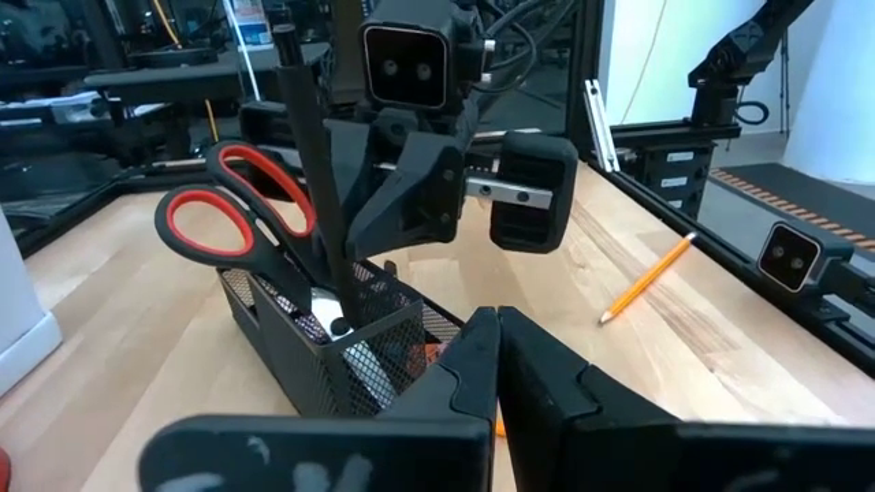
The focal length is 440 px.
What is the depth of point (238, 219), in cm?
23.8
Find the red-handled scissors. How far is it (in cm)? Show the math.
Position in the image: (263, 258)
Opposite edges: (229, 267), (275, 162)
Apparent span = √((275 - 229)² + (267 - 162)²) = 115 px
True span ≈ 6.5 cm
Distance = focal length · true span / apparent span = 440 · 6.5 / 115 = 24.9 cm
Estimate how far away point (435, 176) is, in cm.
22.0
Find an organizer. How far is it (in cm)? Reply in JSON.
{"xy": [345, 376], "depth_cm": 19.5}
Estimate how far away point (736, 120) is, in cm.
76.7
